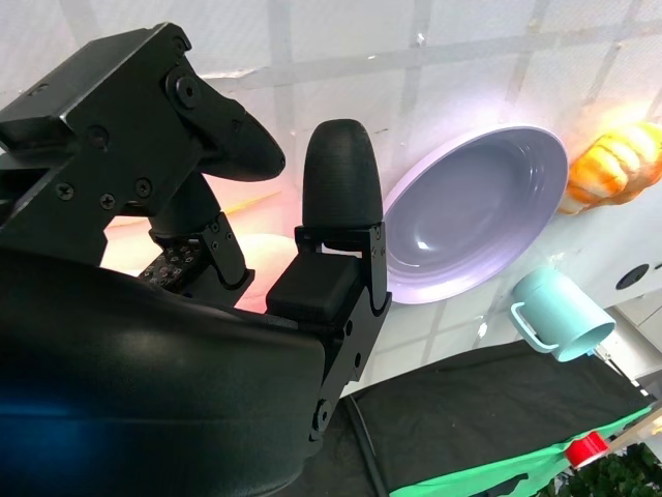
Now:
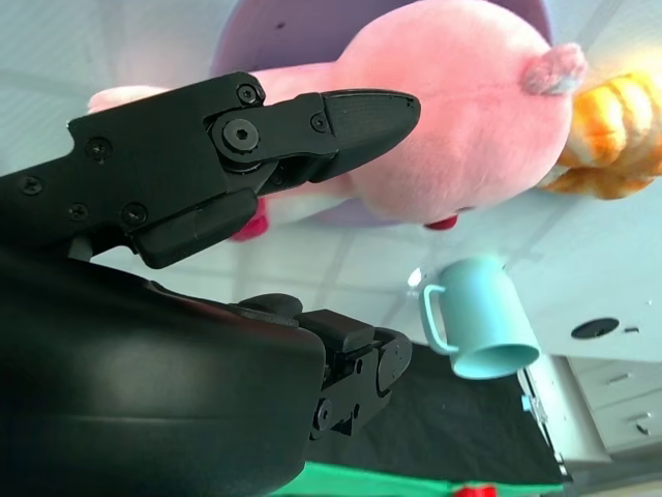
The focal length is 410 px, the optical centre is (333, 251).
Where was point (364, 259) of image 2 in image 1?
[457, 305]
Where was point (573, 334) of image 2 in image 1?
[617, 288]
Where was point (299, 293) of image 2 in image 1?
[415, 347]
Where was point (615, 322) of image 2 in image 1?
[646, 266]
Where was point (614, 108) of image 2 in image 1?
[612, 161]
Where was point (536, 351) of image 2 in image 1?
[612, 323]
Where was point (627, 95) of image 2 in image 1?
[616, 151]
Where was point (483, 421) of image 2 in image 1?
[562, 379]
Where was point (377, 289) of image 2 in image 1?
[467, 321]
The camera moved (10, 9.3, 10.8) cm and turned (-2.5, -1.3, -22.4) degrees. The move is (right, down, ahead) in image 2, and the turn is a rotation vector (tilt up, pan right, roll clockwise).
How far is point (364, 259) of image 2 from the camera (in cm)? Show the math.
Match in image 1: (457, 305)
Lens distortion: small
Corrected for the turn = (457, 305) rotated by (2.5, 1.3, 22.4) degrees = (439, 332)
Parallax in x = 439 - 364 = 75 px
Pixels from centre = 439 - 333 = 106 px
Depth = (focal length · move right - pixels from centre · move ahead) / parallax = (410 · 10 - 106 · 10.8) / 75 = (4100 - 1144.8) / 75 = 2955.2 / 75 = 39.4 cm
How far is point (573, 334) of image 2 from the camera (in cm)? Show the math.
Match in image 1: (617, 288)
Lens distortion: small
Corrected for the turn = (617, 288) rotated by (2.5, 1.3, 22.4) degrees = (596, 379)
Parallax in y = 379 - 334 = 45 px
Pixels from centre = 379 - 251 = 128 px
Depth = (focal length · move down - pixels from centre · move ahead) / parallax = (410 · 9.3 - 128 · 10.8) / 45 = (3813 - 1382.4) / 45 = 2430.6 / 45 = 54.0 cm
